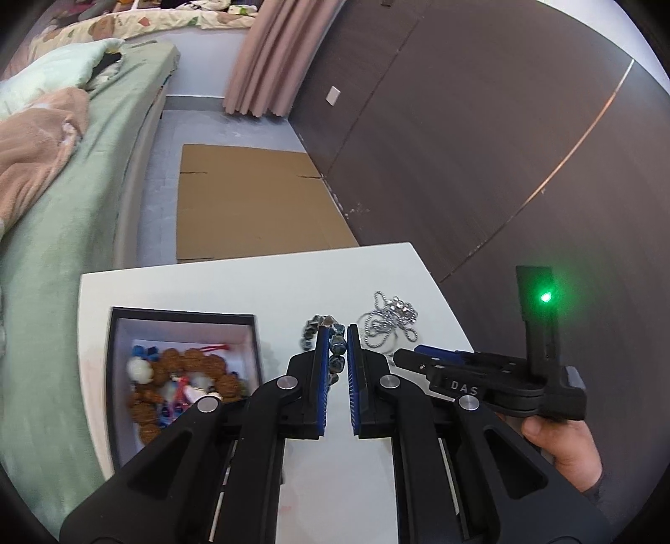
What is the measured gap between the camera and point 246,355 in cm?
17.6

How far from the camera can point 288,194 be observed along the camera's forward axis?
3.513 feet

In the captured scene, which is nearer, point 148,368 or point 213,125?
point 148,368

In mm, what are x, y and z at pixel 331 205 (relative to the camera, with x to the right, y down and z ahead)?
(-14, -287, 1148)

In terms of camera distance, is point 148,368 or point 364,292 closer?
point 148,368

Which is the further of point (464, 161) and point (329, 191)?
point (329, 191)

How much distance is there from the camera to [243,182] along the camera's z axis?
1.005 m

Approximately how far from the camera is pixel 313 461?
0.171 m

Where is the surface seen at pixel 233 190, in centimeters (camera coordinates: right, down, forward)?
(-41.0, -31.6, 95.1)

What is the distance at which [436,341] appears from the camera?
30.8 cm

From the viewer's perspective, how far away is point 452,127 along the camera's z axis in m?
0.645

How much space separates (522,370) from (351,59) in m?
1.379

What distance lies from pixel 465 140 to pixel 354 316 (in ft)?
2.162

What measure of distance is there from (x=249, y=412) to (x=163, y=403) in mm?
127

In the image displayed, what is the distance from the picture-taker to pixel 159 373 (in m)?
0.140

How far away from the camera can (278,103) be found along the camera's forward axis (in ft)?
4.406

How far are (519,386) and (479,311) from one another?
610 mm

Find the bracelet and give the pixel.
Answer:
(337, 356)
